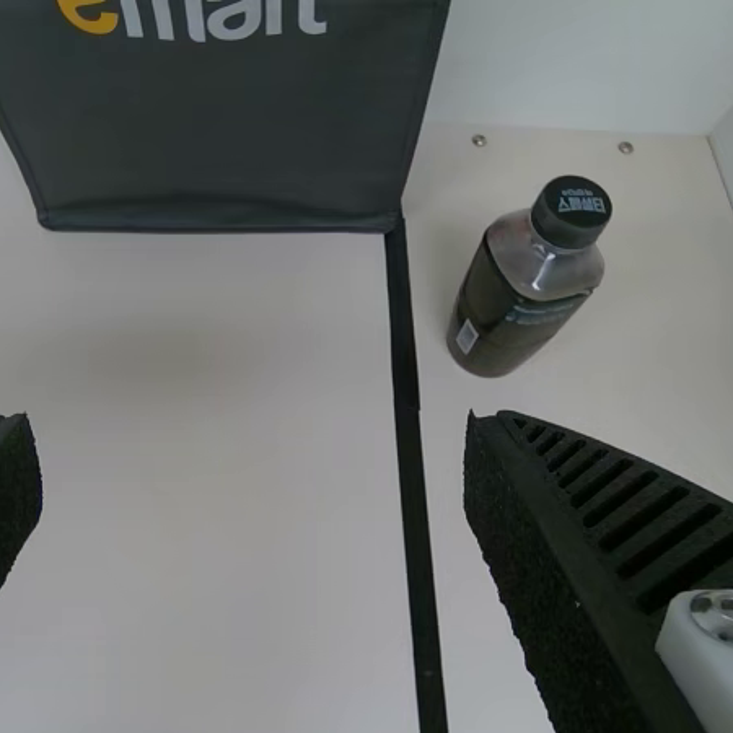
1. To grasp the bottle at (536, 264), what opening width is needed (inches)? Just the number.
2.8
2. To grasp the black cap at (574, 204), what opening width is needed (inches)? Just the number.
1.5
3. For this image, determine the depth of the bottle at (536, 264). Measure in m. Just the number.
0.373
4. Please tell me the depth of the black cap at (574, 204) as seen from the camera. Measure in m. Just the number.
0.348
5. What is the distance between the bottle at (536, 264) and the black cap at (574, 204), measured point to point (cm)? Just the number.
3.9
